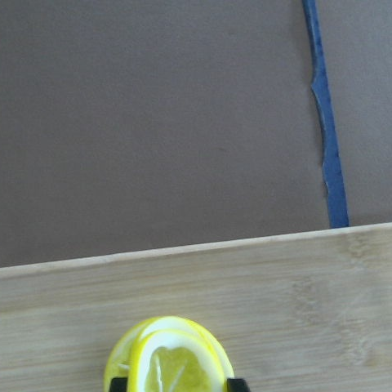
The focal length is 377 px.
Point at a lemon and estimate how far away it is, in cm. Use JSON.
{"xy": [171, 363], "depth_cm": 15.0}
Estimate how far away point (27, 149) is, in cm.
20.2
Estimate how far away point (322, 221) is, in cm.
20.0
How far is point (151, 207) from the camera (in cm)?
20.1
